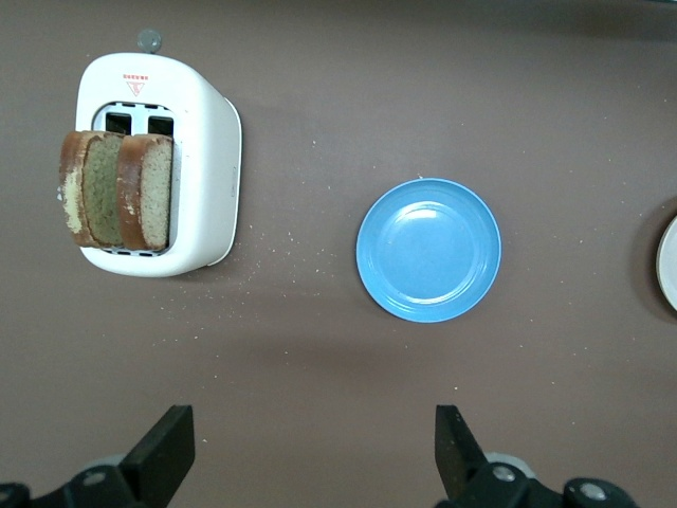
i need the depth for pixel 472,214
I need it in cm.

approx. 56.5 centimetres

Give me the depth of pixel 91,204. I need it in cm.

approx. 34.8 centimetres

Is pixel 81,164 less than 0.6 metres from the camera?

yes

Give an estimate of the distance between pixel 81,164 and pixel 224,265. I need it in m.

approx. 0.264 metres

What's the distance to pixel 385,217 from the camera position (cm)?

approx. 56.5 centimetres

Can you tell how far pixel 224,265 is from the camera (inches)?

approx. 22.7 inches

